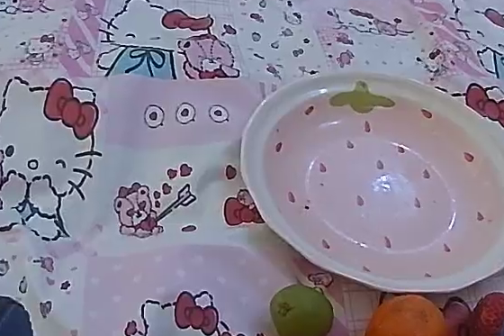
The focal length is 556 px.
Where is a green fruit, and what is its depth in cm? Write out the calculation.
Location: (303, 313)
Opposite edges: (270, 314), (334, 314)
Span in pixels = 334 − 270 = 64 px
True span ≈ 3.3 cm
Depth = focal length × true span / span in pixels = 556 × 3.3 / 64 = 28.7 cm
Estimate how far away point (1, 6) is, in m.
0.427
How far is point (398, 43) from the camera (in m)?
0.493
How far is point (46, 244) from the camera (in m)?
0.294
